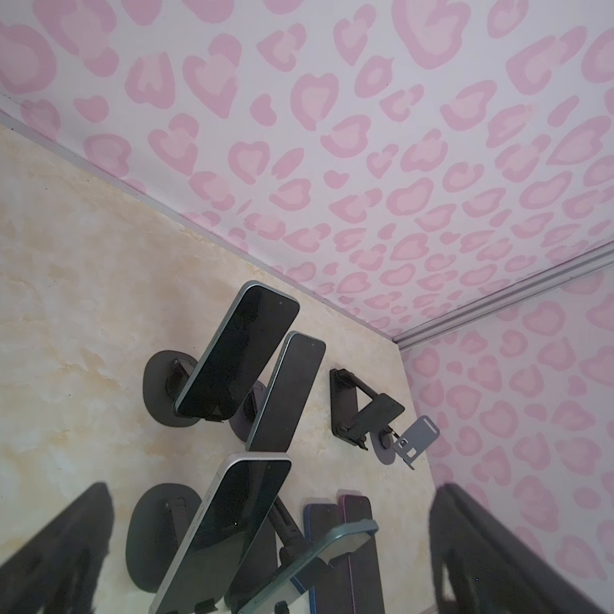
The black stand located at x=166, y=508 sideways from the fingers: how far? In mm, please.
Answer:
Something like 97 mm to the left.
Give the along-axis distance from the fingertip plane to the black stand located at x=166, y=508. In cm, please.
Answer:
15.3 cm ahead.
